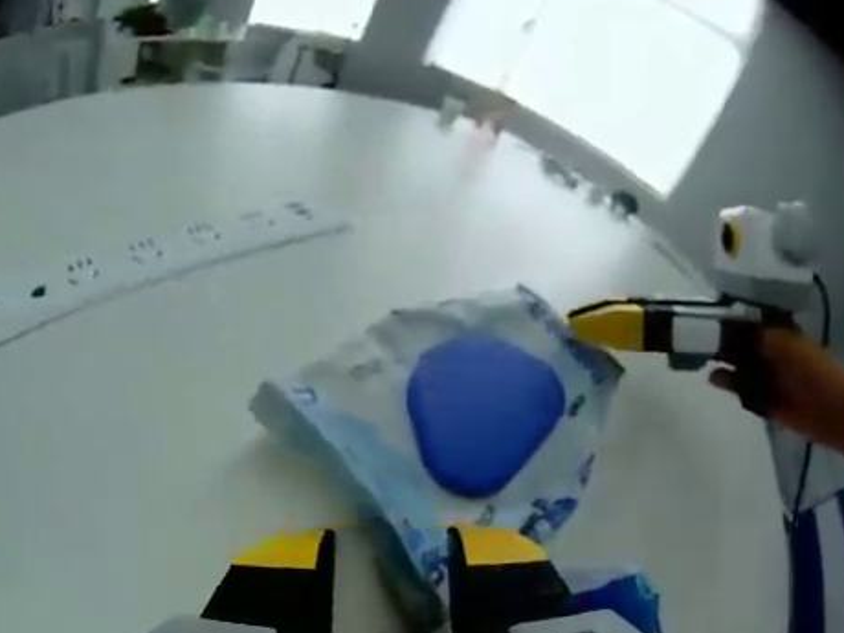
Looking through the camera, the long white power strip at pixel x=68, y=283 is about 16.1 centimeters away.
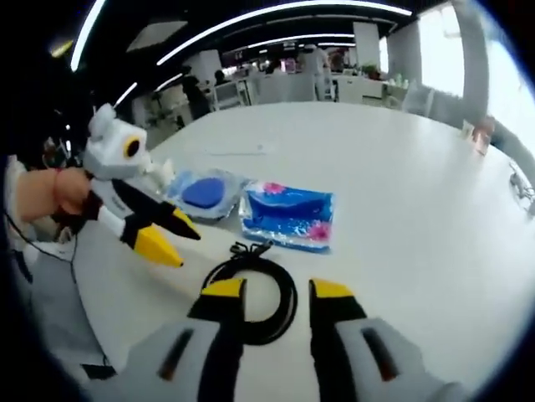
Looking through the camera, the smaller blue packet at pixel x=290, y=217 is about 25.0 centimeters away.
